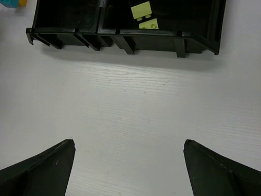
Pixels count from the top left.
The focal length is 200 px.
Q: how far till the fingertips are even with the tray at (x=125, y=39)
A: 20.7 cm from the fingertips.
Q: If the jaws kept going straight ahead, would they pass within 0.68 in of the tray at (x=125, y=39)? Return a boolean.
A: false
